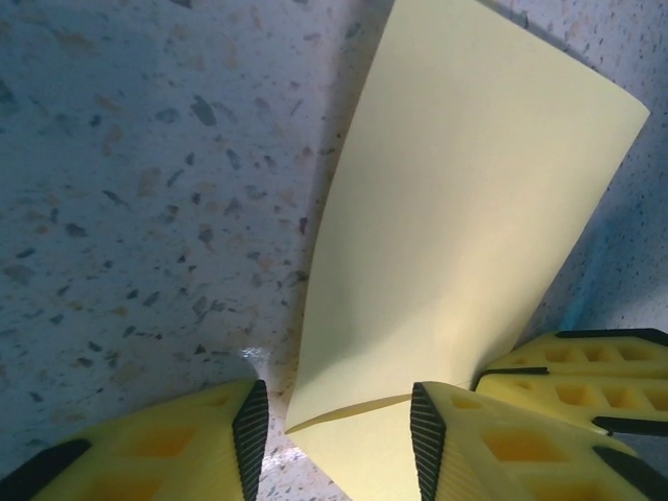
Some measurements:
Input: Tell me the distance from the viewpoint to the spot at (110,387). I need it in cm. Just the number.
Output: 7.5
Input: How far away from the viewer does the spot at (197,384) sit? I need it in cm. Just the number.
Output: 8.4
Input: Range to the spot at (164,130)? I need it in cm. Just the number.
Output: 6.6
